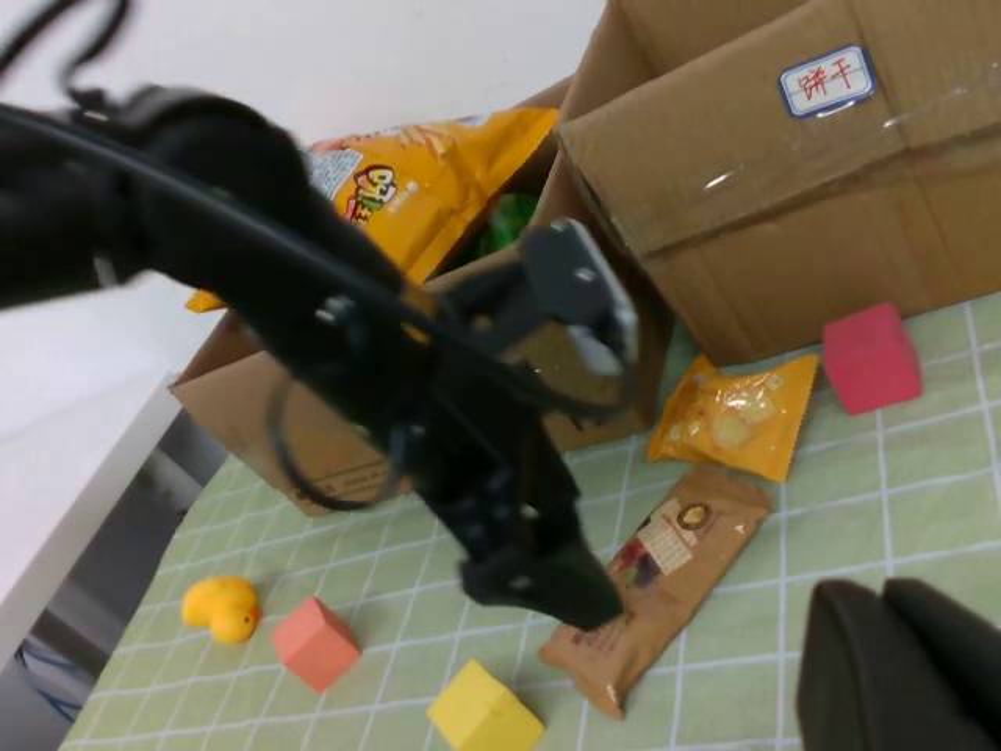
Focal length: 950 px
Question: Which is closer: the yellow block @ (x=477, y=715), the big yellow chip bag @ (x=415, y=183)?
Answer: the yellow block

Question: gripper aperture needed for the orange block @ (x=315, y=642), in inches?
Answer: ~1.9 inches

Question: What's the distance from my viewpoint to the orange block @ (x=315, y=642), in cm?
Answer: ~57.8 centimetres

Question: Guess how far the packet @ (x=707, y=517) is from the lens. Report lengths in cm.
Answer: ~49.5 centimetres

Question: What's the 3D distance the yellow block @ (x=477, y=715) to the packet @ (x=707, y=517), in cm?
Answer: ~15.4 centimetres

